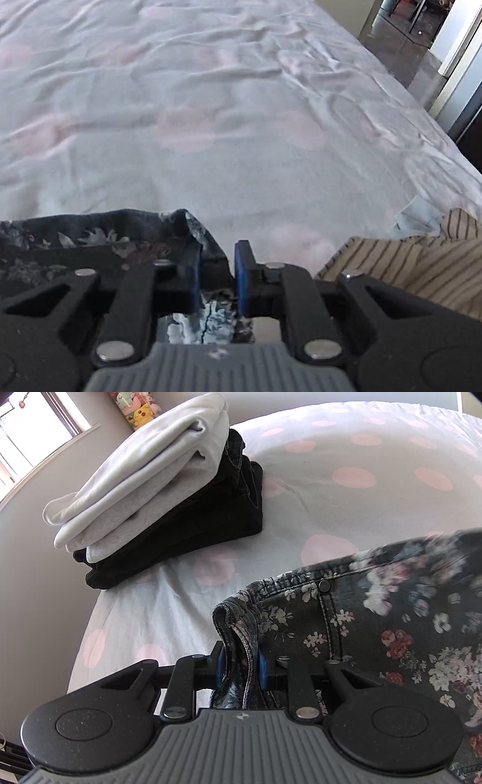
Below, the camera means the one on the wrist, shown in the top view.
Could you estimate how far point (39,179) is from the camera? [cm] ~28.3 cm
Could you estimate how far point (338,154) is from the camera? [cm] ~43.7 cm
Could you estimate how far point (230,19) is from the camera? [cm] ~62.6 cm
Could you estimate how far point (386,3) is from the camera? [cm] ~344.8 cm
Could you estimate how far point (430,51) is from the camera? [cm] ~258.5 cm
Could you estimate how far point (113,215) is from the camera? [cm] ~25.8 cm
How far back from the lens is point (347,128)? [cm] ~48.6 cm
